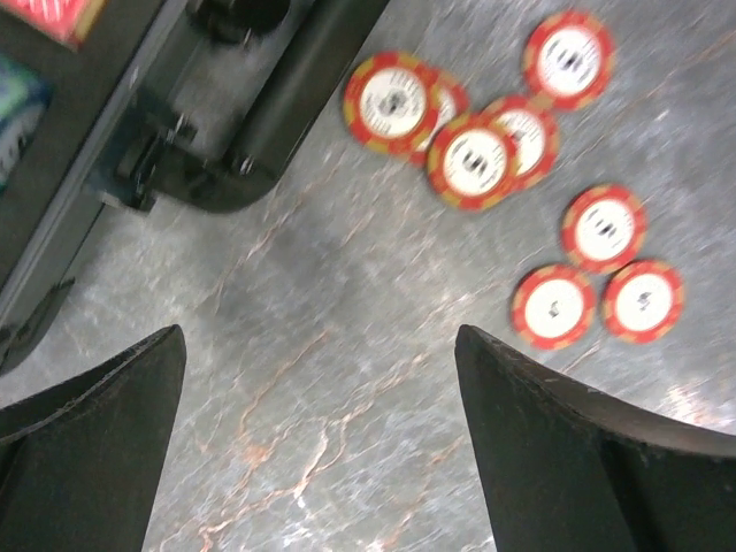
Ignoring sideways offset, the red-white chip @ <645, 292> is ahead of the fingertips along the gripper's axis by 0.06 m.
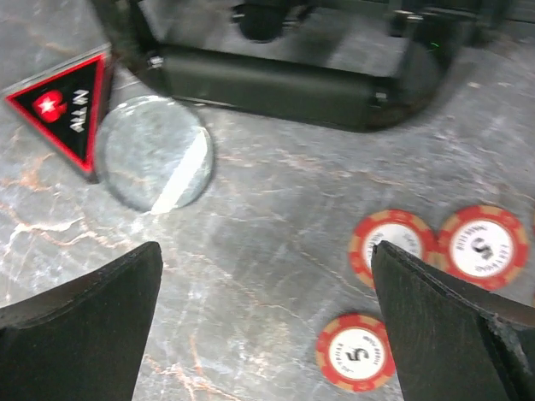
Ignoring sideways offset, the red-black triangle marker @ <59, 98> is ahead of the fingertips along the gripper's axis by 0.08 m.
